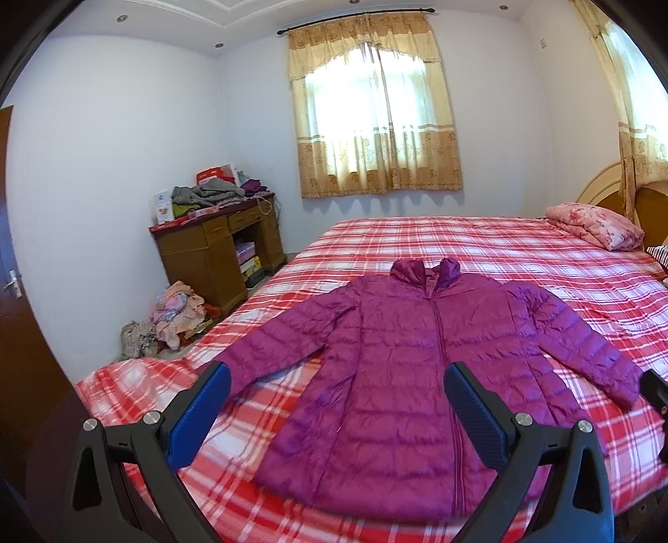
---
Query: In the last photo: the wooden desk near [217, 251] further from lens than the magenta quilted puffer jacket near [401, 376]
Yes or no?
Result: yes
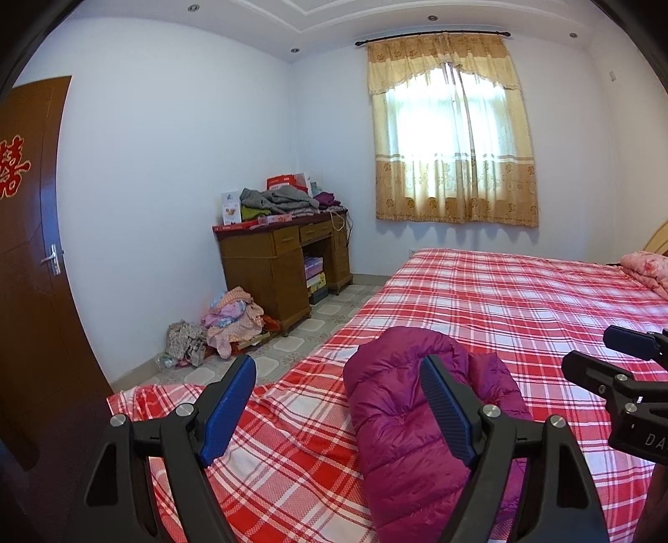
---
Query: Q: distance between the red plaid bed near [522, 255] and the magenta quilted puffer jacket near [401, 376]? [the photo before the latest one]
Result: Roughly 0.71 meters.
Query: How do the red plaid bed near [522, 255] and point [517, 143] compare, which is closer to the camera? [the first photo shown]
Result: The red plaid bed near [522, 255].
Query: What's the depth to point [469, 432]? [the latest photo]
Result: About 0.07 meters.
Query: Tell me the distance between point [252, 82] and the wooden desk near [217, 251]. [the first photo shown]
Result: Just about 2.02 meters.
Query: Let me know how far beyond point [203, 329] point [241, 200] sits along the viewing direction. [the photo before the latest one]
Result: Estimated 0.42 meters.
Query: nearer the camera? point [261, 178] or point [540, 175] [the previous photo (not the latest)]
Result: Point [540, 175] sits closer.
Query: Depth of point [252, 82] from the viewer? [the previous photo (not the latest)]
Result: About 2.12 meters from the camera.
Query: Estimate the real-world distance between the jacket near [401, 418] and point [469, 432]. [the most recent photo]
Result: Approximately 0.24 meters.
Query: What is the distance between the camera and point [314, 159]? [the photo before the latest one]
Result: Point [314, 159] sits about 2.34 meters away.
